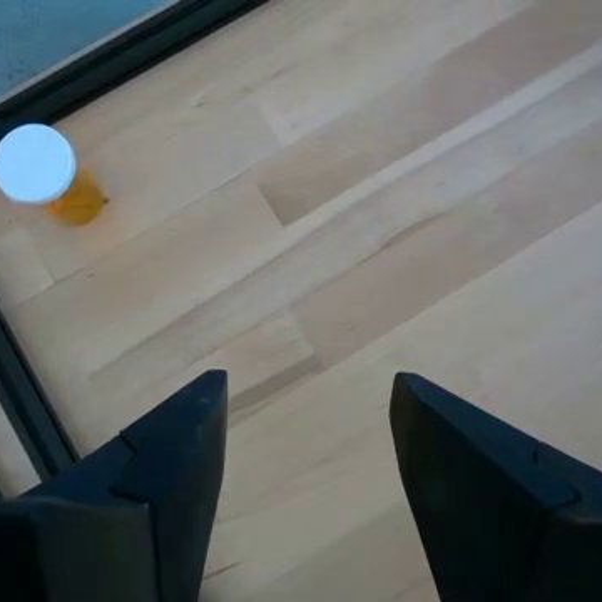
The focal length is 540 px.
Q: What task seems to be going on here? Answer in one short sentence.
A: An open gripper is over a wooden surface, perhaps about to pick up the small bottle near the dark frame.
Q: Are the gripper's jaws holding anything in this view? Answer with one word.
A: No
Q: How far to the side of the end effector does the orange bottle at pixel x=40, y=173 lie? A rough figure will do. Reply in plain English.
A: The side-to-side move that centers the gripper on the orange bottle at pixel x=40, y=173 is 0.14 meters to the left.
Q: vertical offset, wrist-cam image, gripper line to the orange bottle at pixel x=40, y=173
A rough figure will do. Reply in plain English.
A: According to the wrist camera, the orange bottle at pixel x=40, y=173 sits relative to the claw's center line at 0.02 meters up.
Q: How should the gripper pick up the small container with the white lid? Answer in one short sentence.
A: Close the jaws gently around its sides so it isn't crushed or knocked over.
